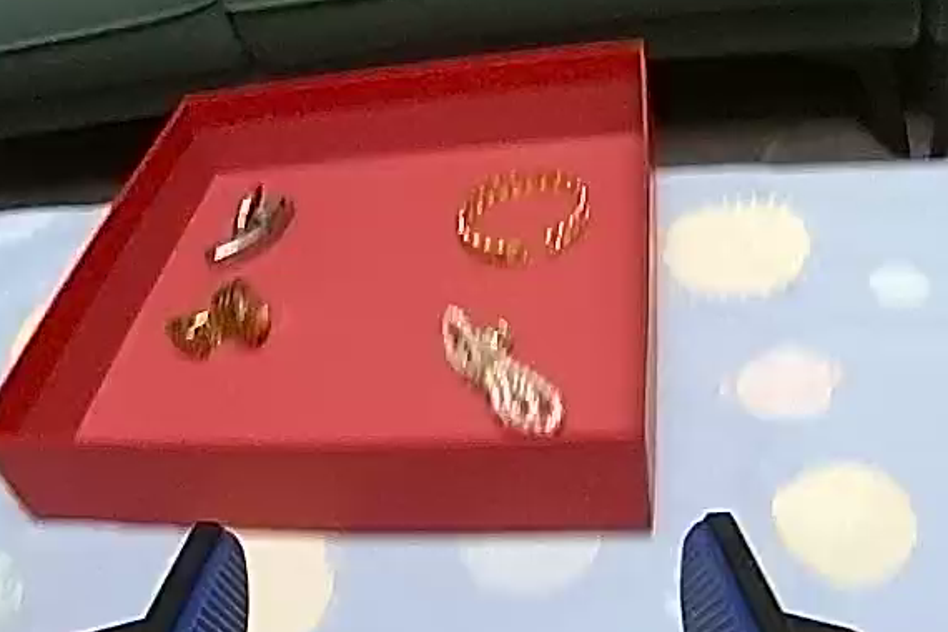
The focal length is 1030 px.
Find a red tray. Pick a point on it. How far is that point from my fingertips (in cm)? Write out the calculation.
Where the fingertips would meet: at (467, 551), depth ≈ 12.9 cm
Red tray: at (396, 170), depth ≈ 51.2 cm
Ahead = object depth − fingertip depth = 51.2 − 12.9 = 38.3 cm
Right of the fingertips ≈ -3.2 cm
Down from the fingertips ≈ -8.6 cm
Distance = √(ahead² + right² + down²) = √(38.3² + (-3.2)² + (-8.6)²) = 39.4 cm
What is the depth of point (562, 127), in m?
0.496
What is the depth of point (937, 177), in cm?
42.0
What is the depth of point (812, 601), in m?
0.282
